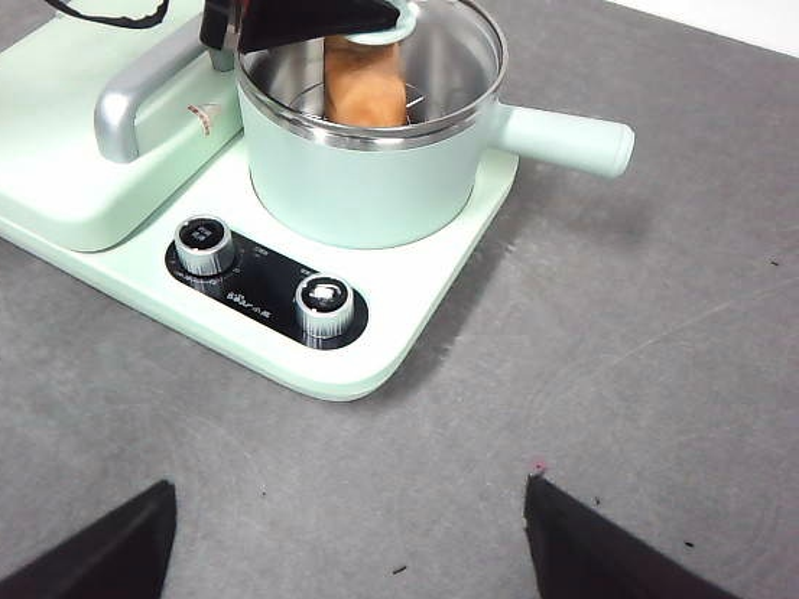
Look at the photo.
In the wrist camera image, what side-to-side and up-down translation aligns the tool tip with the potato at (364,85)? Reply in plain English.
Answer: Go 9 mm to the right and 75 mm up.
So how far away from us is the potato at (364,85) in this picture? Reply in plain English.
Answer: 377 mm, roughly.
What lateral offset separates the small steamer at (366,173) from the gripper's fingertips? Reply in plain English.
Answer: Should be 10 mm to the right.
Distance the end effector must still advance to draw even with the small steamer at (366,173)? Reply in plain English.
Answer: Close to 263 mm.
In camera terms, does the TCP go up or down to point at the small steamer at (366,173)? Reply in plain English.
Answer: Camera frame says up.
